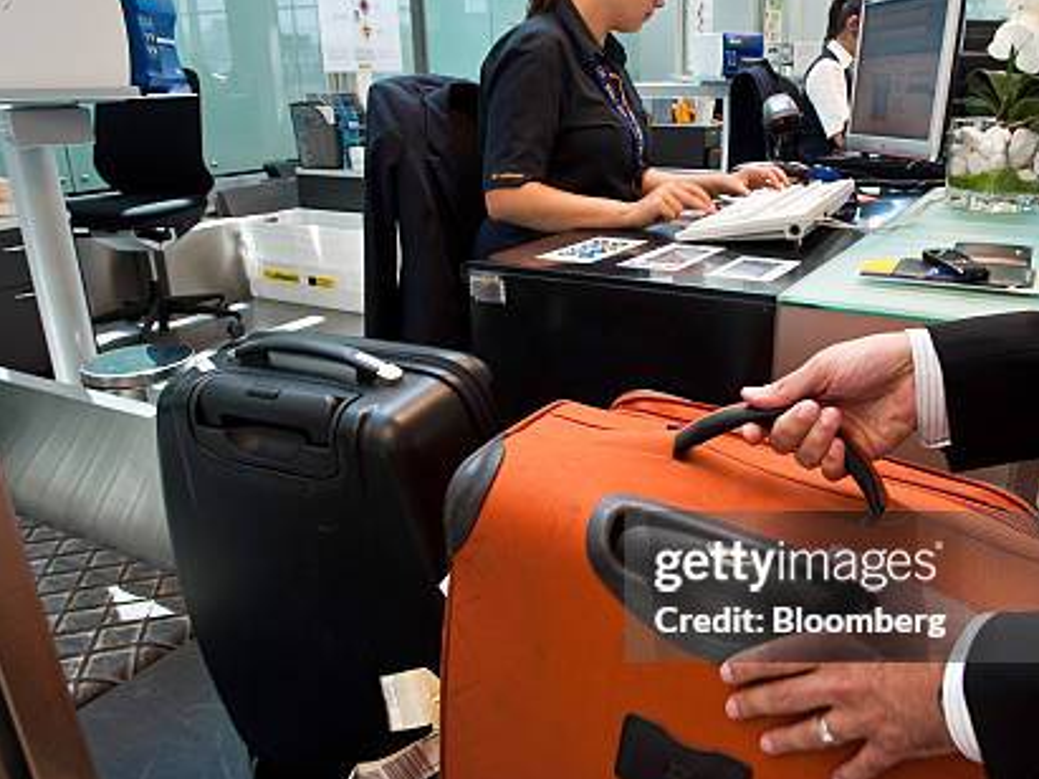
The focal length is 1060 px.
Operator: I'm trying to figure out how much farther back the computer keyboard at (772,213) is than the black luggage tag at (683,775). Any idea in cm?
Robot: I'd say 87.7 centimetres.
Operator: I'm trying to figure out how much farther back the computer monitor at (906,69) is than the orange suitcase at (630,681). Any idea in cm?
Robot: I'd say 146.9 centimetres.
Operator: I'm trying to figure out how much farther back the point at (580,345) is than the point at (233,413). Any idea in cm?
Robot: I'd say 49.7 centimetres.
